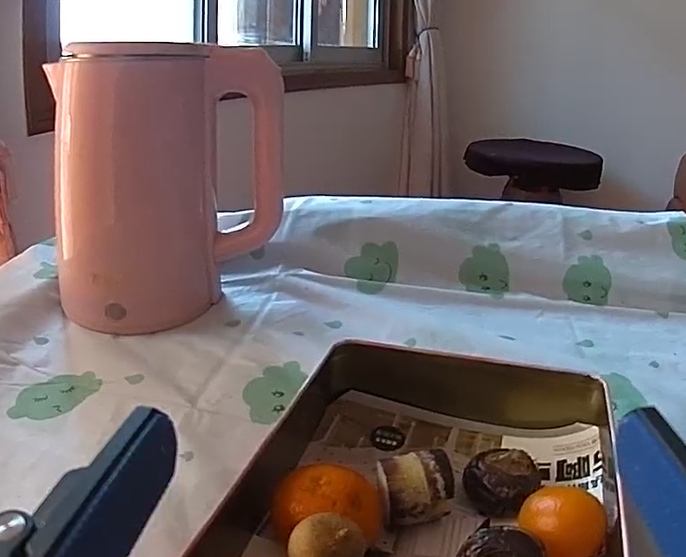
### depth check: point x=73, y=370 beyond point x=611, y=200?
No.

### Compute the norm of the vector from point x=554, y=173 to point x=429, y=149. I need it in m. A rough figure will do.
Around 0.6 metres.

### quick q: point x=312, y=193 under 3 metres from the cam?
Yes.

